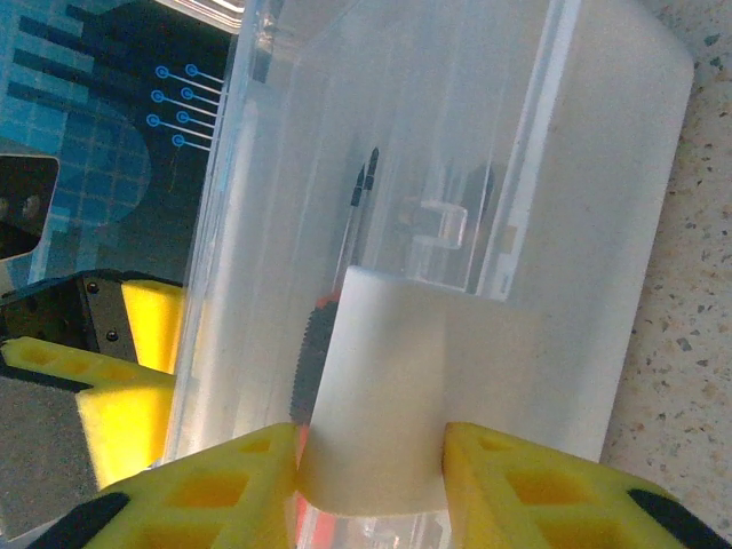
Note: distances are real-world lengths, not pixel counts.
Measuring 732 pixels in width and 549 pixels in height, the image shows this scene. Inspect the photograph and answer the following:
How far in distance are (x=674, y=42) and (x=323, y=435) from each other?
162 mm

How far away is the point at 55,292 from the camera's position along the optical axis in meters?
0.20

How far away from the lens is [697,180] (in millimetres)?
149

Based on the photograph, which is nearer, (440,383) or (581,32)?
(440,383)

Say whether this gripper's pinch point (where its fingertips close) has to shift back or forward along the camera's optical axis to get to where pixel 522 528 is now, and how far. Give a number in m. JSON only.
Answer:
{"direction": "back", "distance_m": 0.039}

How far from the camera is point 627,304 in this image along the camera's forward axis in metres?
0.15

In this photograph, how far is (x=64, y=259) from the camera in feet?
2.07

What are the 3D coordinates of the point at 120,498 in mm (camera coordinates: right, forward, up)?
(-35, 62, -31)

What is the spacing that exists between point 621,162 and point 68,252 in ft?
2.32

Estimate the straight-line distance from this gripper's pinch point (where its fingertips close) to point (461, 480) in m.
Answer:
0.02

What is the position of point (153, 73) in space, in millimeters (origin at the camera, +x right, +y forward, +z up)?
(-318, 659, 305)

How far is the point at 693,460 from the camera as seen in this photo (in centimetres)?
13.7

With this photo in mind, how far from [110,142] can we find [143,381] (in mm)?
627

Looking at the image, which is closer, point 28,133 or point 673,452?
point 673,452

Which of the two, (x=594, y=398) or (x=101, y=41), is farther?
(x=101, y=41)

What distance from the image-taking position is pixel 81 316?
0.700ft

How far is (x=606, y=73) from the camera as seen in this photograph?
5.03 inches

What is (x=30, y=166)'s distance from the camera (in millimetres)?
170

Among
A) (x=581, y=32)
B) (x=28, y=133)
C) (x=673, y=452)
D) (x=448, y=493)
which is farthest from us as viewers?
(x=28, y=133)

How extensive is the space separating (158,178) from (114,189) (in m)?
0.06

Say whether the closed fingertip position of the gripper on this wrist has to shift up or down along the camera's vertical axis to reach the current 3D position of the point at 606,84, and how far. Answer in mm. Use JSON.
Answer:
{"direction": "up", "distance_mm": 91}

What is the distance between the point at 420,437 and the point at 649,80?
13.0 centimetres

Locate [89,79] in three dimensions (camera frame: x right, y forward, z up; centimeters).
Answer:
(-38.9, 61.9, 27.9)

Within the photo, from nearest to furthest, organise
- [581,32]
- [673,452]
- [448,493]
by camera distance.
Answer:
[448,493] → [581,32] → [673,452]

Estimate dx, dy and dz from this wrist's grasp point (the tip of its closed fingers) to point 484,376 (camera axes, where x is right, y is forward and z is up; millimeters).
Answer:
(24, 5, 13)

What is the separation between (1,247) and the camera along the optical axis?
169 mm
